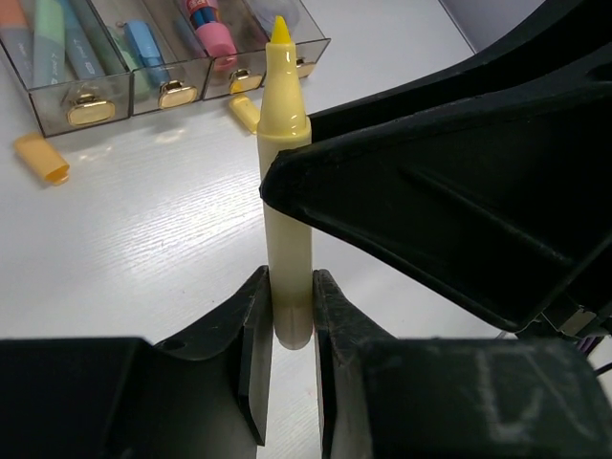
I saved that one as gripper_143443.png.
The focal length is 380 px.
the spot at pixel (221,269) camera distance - 35.6 centimeters
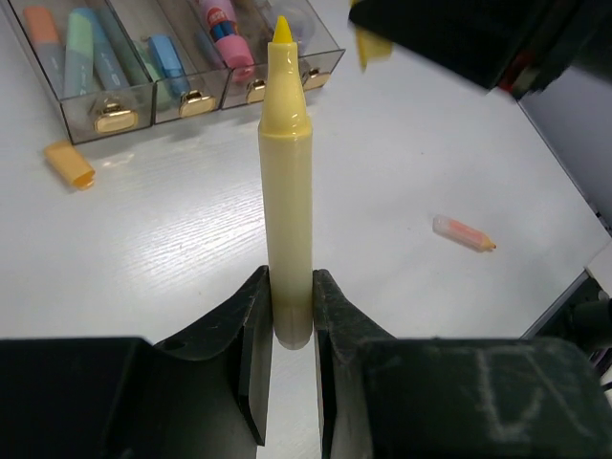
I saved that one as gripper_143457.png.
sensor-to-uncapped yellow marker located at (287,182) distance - 9.6 centimeters
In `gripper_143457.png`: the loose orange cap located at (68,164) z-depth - 32.3 centimeters
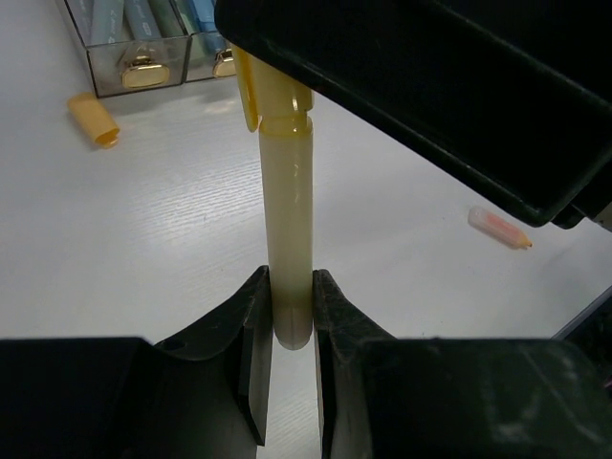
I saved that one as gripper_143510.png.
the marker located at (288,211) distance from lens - 10.1 centimeters
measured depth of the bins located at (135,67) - 29.7 centimeters
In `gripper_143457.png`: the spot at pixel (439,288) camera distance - 45.9 centimeters
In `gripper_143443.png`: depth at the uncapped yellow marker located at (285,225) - 10.2 centimeters
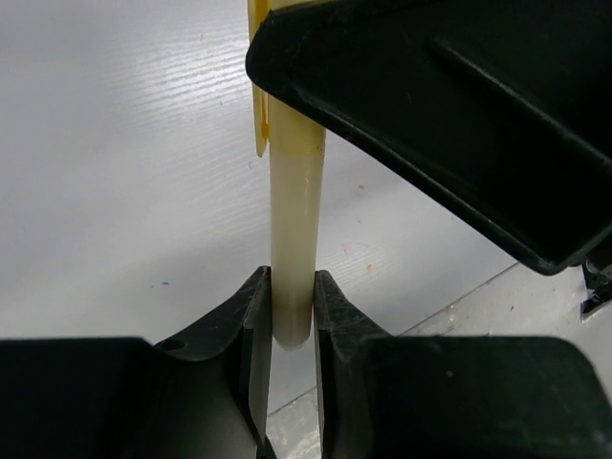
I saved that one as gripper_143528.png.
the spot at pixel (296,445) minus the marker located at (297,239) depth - 20.2 centimeters
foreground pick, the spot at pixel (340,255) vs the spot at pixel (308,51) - The spot at pixel (308,51)
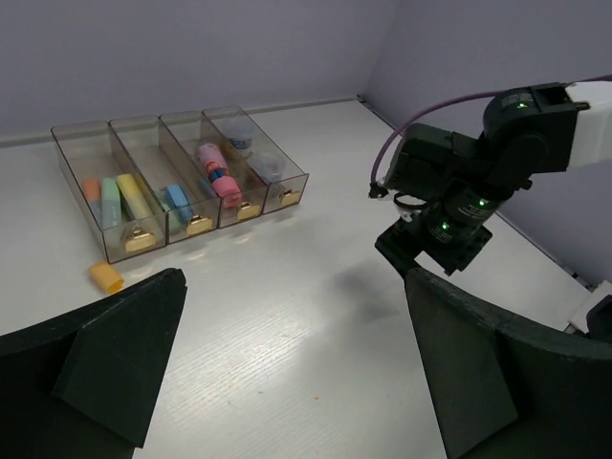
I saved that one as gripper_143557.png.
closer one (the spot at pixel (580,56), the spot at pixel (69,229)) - The spot at pixel (69,229)
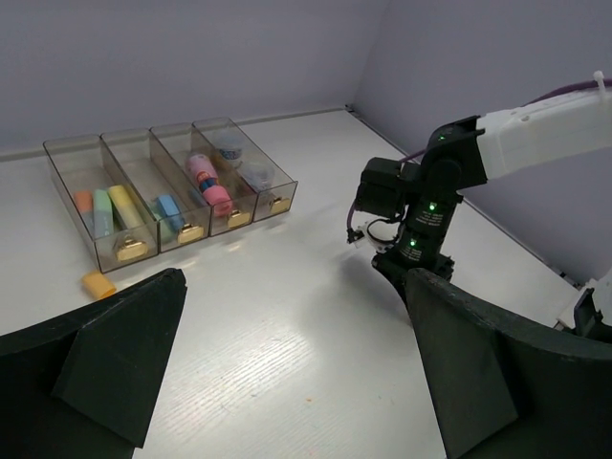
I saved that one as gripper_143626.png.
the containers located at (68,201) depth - 50.8 centimeters
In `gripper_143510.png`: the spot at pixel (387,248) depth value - 40.1 centimeters
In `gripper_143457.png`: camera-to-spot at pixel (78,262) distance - 31.4 centimeters
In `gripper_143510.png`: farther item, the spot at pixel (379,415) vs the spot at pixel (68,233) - The spot at pixel (68,233)
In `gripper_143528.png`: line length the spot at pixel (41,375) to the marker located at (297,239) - 7.6 centimeters
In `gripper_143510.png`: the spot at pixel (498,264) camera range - 46.2 centimeters
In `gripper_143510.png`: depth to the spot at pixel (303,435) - 31.4 centimeters
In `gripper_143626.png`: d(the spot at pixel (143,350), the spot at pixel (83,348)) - 3.1 centimeters
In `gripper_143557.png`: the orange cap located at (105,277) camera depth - 43.8 centimeters
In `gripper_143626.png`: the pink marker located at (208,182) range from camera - 60.3 centimeters
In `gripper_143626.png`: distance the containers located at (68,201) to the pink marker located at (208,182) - 19.6 centimeters
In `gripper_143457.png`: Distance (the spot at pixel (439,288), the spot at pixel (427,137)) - 23.1 centimeters
